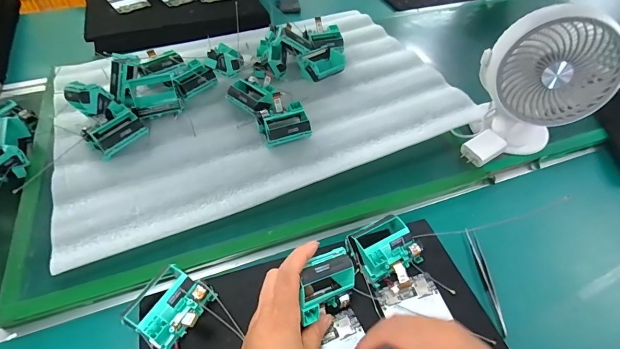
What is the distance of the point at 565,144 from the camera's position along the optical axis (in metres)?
0.541

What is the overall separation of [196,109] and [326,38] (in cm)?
28.5

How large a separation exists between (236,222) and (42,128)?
1.175ft

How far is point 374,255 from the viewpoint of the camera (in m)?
0.370

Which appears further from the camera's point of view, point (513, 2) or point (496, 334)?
point (513, 2)

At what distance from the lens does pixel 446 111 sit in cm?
55.7

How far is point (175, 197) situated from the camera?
446mm

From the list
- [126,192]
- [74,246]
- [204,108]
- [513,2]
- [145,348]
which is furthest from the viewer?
[513,2]

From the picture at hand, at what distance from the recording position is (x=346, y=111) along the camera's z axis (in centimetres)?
55.6

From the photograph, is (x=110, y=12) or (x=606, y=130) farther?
(x=110, y=12)

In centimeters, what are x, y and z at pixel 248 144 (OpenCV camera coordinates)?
(-8.9, -4.4, 50.7)

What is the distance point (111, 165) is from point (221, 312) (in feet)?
0.878

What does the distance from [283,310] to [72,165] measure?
373mm

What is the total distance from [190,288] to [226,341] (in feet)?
0.206

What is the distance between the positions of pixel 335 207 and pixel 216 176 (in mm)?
165

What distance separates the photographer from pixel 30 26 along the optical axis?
0.815 m

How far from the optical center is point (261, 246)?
1.355 feet

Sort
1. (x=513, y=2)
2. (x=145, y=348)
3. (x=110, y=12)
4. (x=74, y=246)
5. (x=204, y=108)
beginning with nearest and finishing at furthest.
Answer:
(x=145, y=348)
(x=74, y=246)
(x=204, y=108)
(x=110, y=12)
(x=513, y=2)

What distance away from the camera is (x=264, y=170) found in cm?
47.3

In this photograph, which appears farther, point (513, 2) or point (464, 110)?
point (513, 2)

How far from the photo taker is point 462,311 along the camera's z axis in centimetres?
36.9

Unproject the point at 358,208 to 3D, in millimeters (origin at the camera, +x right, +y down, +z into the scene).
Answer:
(63, 45, 454)

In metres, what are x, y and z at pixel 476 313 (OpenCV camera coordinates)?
(0.178, 0.148, 0.370)
